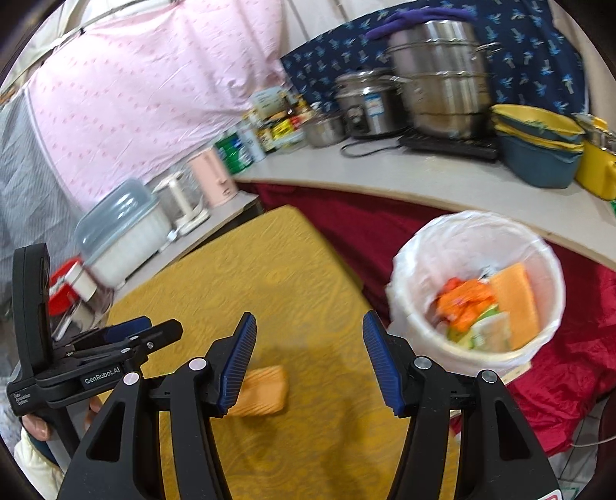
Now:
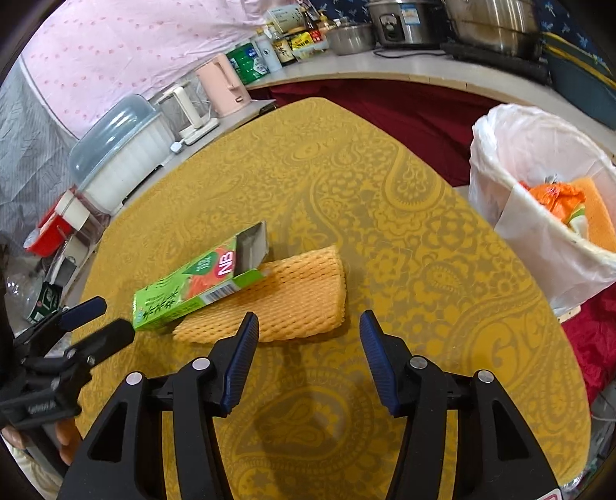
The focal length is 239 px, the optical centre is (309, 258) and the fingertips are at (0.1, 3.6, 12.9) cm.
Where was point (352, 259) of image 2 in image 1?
[291, 371]
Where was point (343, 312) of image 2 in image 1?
[283, 402]
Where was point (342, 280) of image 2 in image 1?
[285, 383]
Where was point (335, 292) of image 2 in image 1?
[279, 391]
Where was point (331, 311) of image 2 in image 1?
[276, 402]
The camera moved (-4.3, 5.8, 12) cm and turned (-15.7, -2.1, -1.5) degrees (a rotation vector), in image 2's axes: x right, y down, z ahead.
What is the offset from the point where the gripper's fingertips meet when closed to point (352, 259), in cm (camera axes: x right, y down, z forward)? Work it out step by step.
Same point in image 1: (291, 371)
Lens distortion: small
With the camera's turn undone = (291, 371) rotated by (15.7, 2.1, 1.5) degrees = (299, 298)
Disparity in x = 299 − 352 = -53 px
Pixels from centre = 299 − 309 = -10 px
Depth = (focal length × move right − pixels from centre × move ahead) ÷ disparity = (239 × (-4.3) − (-10) × 12) ÷ (-53) = (-1027.7 − (-120)) ÷ (-53) = -907.7 ÷ (-53) = 17.1 cm
Right of the camera = (x − centre x) × depth ÷ focal length = (352 − 309) × 17.1 ÷ 239 = 3.1 cm
Down from the camera = (y − centre y) × depth ÷ focal length = (259 − 258) × 17.1 ÷ 239 = 0.1 cm
Offset = (right, down, depth) − fingertips = (3.1, 0.1, 17.1) − (0.1, 3.6, 12.9) = (3.0, -3.5, 4.2) cm
Would closing now pinch that exact spot? no
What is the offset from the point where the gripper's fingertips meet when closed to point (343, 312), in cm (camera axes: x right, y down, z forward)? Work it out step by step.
Same point in image 1: (283, 402)
Lens distortion: too large to triangulate
Depth ≈ 14.3 cm
Right of the camera = (x − centre x) × depth ÷ focal length = (343 − 309) × 14.3 ÷ 239 = 2.0 cm
Down from the camera = (y − centre y) × depth ÷ focal length = (312 − 258) × 14.3 ÷ 239 = 3.2 cm
Offset = (right, down, depth) − fingertips = (2.0, 3.2, 14.3) − (0.1, 3.6, 12.9) = (1.9, -0.4, 1.4) cm
Would closing now pinch that exact spot? maybe
